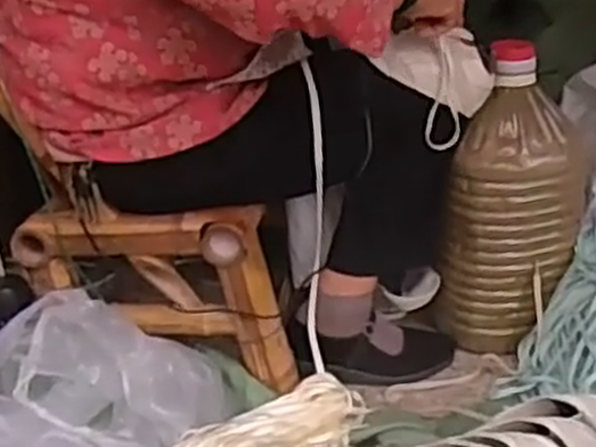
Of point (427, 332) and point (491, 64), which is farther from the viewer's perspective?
point (427, 332)

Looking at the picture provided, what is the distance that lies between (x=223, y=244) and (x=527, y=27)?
1.21m

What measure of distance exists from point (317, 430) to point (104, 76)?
45.8 cm

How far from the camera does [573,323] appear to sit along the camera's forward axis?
112.3 cm

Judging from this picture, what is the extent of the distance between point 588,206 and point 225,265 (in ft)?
1.83

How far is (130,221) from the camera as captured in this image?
41.95 inches

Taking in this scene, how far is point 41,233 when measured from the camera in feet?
3.51

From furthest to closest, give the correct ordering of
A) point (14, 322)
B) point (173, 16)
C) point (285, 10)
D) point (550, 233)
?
point (550, 233) > point (14, 322) > point (173, 16) > point (285, 10)

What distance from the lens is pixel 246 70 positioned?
1024mm

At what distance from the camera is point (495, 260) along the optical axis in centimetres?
117.3

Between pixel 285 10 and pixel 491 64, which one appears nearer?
pixel 285 10

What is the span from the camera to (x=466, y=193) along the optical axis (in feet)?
3.80

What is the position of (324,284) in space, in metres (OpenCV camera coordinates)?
(0.034, 0.079, 1.161)

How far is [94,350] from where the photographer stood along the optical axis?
41.15 inches

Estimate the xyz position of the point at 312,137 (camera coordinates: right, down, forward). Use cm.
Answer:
(1.8, -10.1, 105.7)

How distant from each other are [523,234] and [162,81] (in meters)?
0.52

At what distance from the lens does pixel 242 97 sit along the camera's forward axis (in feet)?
3.33

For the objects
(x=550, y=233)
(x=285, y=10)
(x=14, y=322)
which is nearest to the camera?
(x=285, y=10)

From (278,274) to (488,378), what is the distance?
12.54 inches

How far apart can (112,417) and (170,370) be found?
0.281 ft

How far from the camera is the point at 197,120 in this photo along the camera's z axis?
991 millimetres

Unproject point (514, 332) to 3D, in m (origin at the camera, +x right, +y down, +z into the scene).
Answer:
(0.300, 0.151, 1.218)

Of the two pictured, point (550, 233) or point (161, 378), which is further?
point (550, 233)
